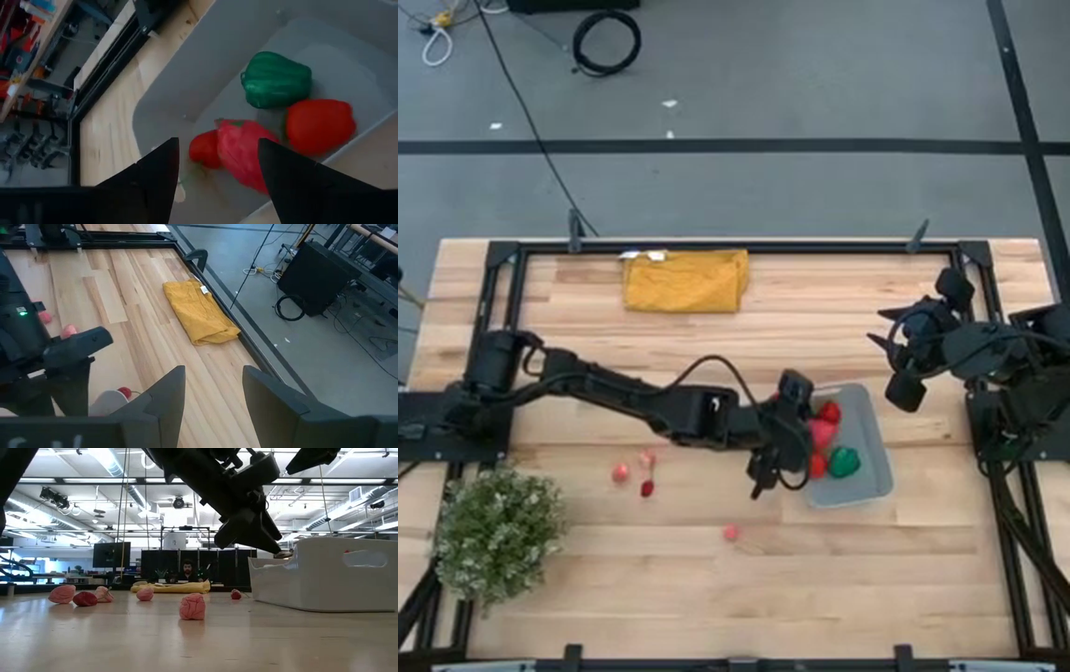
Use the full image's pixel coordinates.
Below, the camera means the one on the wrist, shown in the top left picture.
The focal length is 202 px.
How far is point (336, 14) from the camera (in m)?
0.16
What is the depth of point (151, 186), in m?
0.06
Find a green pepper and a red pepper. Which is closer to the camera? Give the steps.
Green pepper: at (276, 78), depth ≈ 16.3 cm
Red pepper: at (320, 125), depth ≈ 13.7 cm
Comparison: 13.7 < 16.3
Answer: red pepper
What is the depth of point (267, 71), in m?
0.17
